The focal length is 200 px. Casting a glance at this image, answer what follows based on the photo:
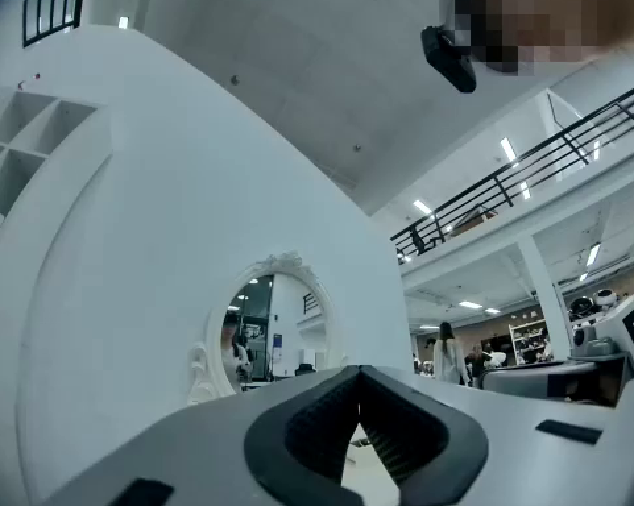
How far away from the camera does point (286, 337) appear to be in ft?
2.67

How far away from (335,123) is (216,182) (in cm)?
411.6

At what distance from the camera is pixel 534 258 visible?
162.6 cm

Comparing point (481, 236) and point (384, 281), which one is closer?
point (384, 281)

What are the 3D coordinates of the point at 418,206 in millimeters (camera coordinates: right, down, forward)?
(2768, -1353, 4984)

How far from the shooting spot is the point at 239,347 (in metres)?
0.70

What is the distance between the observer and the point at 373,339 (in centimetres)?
98.8

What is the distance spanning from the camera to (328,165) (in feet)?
16.19

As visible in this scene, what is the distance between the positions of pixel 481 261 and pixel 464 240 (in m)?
0.47

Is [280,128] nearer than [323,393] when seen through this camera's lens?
No

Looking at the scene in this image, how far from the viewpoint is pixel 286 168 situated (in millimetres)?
1273

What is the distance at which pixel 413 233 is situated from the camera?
386.0cm

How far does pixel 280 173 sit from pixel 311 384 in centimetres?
128.9

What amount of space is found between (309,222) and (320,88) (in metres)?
4.00

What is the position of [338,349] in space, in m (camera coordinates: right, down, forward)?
(0.084, 0.436, 0.831)

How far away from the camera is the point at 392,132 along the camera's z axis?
3891 millimetres

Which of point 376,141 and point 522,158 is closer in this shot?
point 522,158
